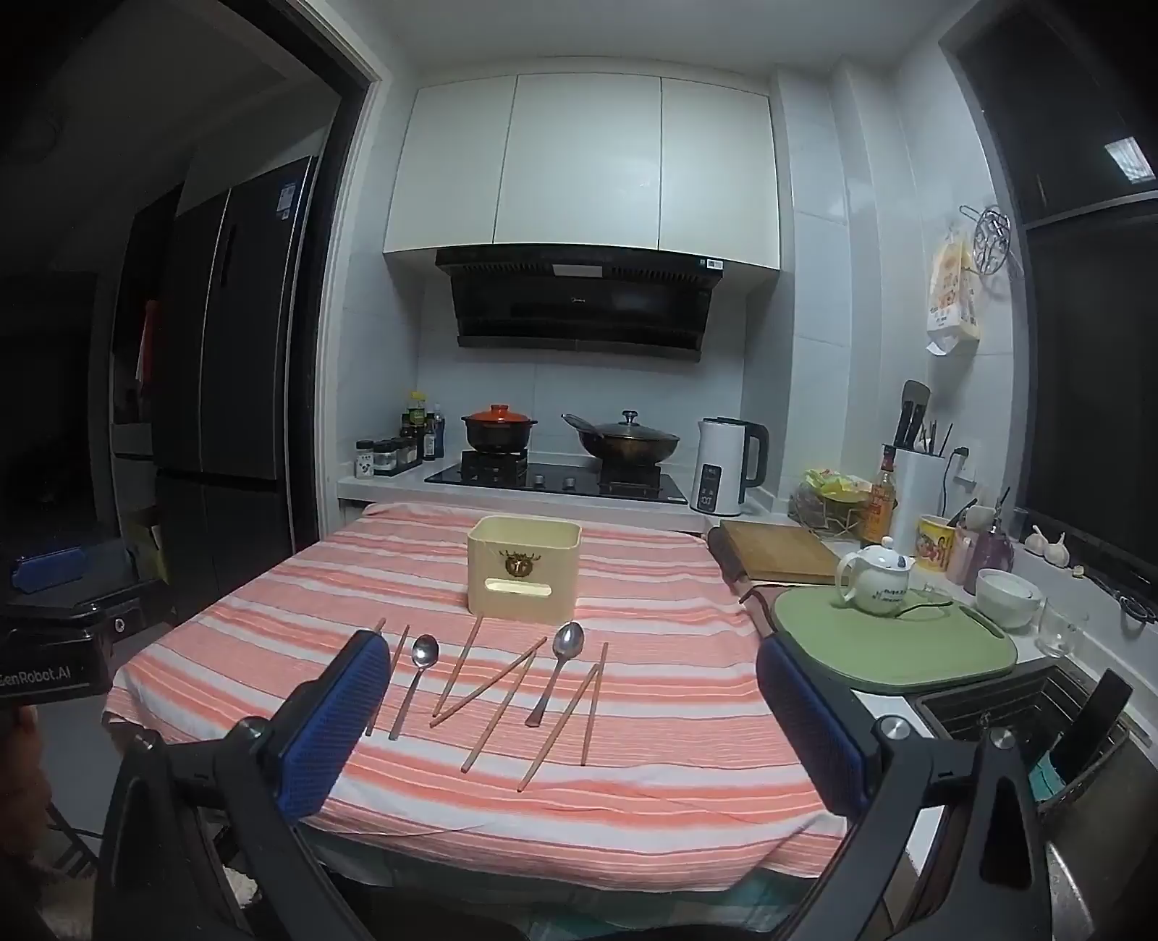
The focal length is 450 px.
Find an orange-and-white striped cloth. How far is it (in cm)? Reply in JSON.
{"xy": [693, 792], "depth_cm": 33.4}
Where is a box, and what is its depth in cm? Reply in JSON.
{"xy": [520, 560], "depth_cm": 62.1}
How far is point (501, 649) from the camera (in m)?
0.568
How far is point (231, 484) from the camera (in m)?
1.169
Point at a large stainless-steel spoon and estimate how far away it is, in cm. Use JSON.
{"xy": [569, 638], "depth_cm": 57.8}
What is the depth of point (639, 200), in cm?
111.5
